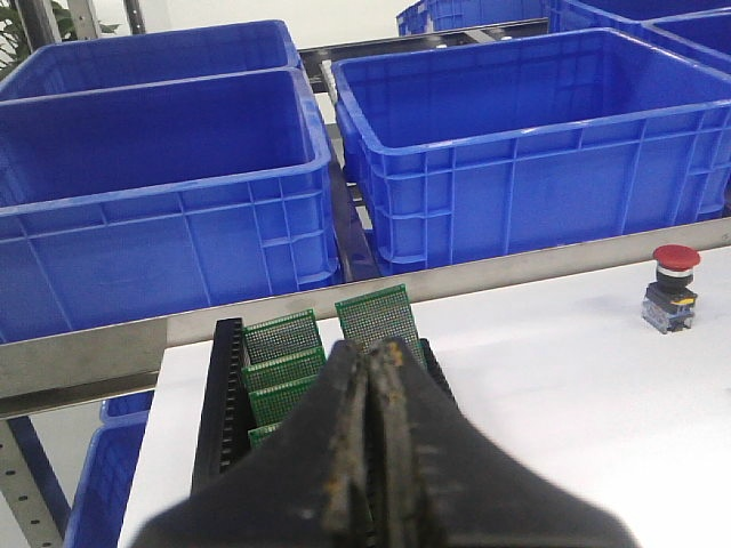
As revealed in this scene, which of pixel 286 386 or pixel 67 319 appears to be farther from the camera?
pixel 67 319

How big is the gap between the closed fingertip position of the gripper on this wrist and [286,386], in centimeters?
27.3

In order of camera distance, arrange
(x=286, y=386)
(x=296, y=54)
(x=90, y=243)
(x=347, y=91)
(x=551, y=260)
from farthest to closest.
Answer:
(x=296, y=54)
(x=347, y=91)
(x=551, y=260)
(x=90, y=243)
(x=286, y=386)

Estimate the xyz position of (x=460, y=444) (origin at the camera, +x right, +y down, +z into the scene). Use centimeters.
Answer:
(1.2, 2.5, 7.3)

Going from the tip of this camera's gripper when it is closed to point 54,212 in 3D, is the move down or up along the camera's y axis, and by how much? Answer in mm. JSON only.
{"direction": "up", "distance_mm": 66}

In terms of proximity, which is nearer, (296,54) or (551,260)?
(551,260)

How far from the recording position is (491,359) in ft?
1.73

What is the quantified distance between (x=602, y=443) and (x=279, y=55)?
84.6cm

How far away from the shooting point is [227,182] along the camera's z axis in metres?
0.51

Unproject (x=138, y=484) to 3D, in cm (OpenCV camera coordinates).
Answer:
(-17.3, 17.8, 43.2)

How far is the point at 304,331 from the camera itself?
45.1 cm

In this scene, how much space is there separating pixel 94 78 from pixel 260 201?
0.66 metres

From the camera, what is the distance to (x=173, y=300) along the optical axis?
0.58 m

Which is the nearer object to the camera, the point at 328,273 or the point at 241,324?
the point at 241,324

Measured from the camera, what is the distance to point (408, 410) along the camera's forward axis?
3.25 inches

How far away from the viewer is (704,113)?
576 millimetres

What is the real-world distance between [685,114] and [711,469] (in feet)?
1.14

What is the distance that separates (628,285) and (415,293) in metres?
0.23

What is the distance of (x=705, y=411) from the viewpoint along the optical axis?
448 millimetres

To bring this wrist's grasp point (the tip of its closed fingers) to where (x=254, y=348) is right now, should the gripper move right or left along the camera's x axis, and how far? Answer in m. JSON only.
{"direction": "left", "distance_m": 0.089}

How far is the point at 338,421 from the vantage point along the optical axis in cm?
7.9

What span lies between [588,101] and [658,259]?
0.43 meters

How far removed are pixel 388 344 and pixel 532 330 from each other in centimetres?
48.3

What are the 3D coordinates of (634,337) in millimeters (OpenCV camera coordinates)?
(253, 82, 535)

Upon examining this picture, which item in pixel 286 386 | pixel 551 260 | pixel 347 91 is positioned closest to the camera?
pixel 286 386

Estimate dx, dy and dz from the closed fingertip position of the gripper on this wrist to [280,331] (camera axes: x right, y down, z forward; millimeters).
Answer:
(-68, 32, 333)

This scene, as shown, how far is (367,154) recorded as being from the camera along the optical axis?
582mm
